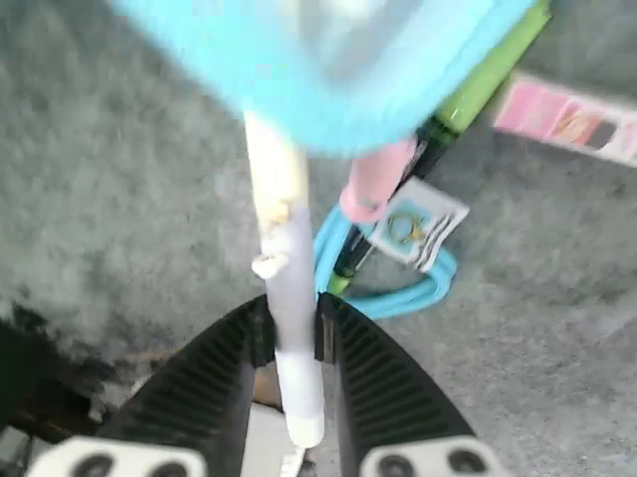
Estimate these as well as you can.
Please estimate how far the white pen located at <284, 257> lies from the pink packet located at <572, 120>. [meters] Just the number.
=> 0.102
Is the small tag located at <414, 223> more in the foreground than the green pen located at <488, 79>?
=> No
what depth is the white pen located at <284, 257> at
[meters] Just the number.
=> 0.114
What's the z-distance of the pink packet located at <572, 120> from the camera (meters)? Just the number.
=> 0.142
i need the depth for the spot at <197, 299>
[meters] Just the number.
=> 0.215
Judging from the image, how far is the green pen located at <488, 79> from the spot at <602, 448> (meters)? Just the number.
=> 0.234
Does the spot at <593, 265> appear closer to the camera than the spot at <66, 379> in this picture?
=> Yes
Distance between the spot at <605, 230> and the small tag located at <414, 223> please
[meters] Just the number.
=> 0.075
